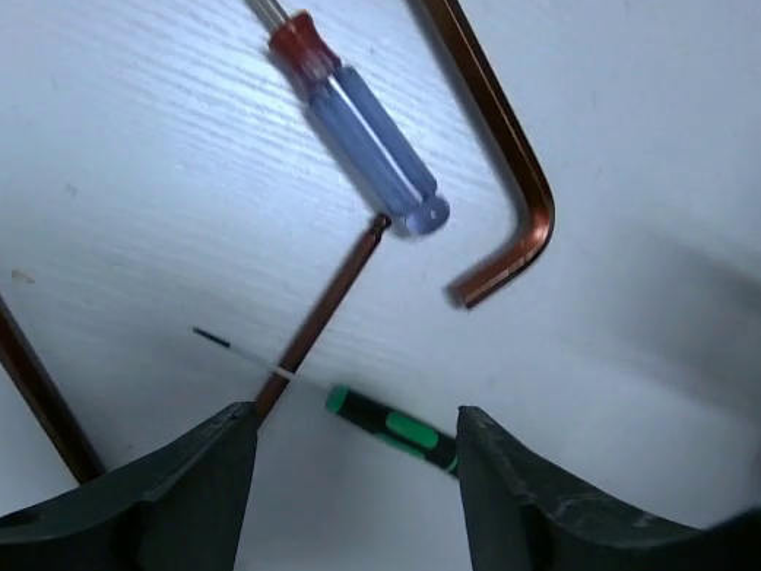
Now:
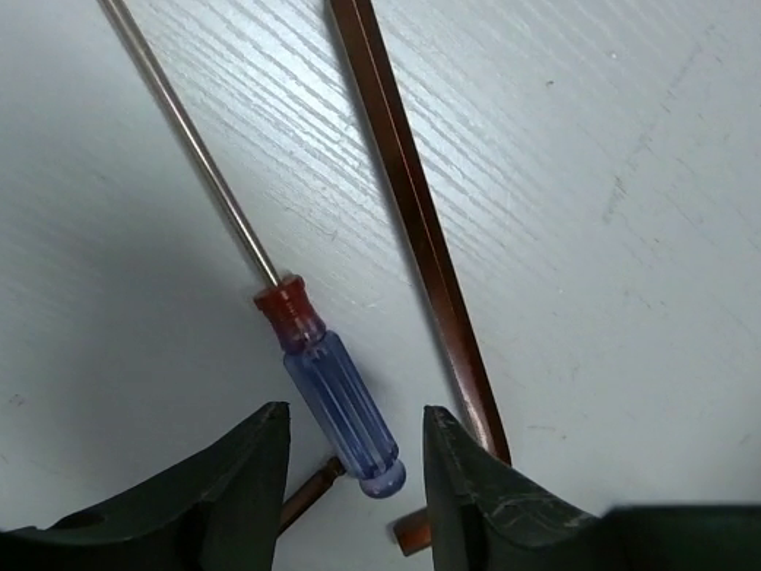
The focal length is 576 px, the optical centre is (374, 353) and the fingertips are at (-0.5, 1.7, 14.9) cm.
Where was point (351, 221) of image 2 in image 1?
out of view
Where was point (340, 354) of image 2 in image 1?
[360, 89]
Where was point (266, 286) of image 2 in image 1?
[276, 26]
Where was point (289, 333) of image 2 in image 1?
[305, 68]
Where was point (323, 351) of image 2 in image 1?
[342, 85]
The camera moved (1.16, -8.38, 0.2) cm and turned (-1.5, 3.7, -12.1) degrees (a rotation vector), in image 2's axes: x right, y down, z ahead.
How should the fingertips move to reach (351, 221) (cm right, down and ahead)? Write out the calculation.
Same point in image 1: out of view, so can't triangulate
Depth by eye ≈ 16.3 cm
Right of the camera = (x - centre x) * depth / focal length = (351 - 374) * 16.3 / 576 = -0.7 cm
Down from the camera = (y - centre y) * depth / focal length = (221 - 353) * 16.3 / 576 = -3.7 cm
From the fingertips = (right, down, depth) - fingertips = (-0.7, -3.7, 16.3) - (-0.5, 1.7, 14.9) = (-0.2, -5.4, 1.4) cm
Between the fingers? no
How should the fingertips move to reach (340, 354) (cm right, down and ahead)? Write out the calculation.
Same point in image 1: (360, 89)
Lens distortion: small
Without the rotation = (360, 89) rotated by (1.5, -3.7, 12.1) degrees = (381, 70)
Shift in y = 70 - 354 = -284 px
Pixels from centre = 70 - 353 = -283 px
Depth = (focal length * move down - pixels from centre * move ahead) / shift = (576 * (-8.38) - (-283) * 0.2) / (-284) = (-4826.88 - (-56.6)) / (-284) = -4770.28 / (-284) = 16.8 cm
Right of the camera = (x - centre x) * depth / focal length = (340 - 374) * 16.8 / 576 = -1.0 cm
Down from the camera = (y - centre y) * depth / focal length = (354 - 353) * 16.8 / 576 = 0.0 cm
From the fingertips = (right, down, depth) - fingertips = (-1.0, 0.0, 16.8) - (-0.5, 1.7, 14.9) = (-0.5, -1.7, 1.9) cm
Between the fingers? no
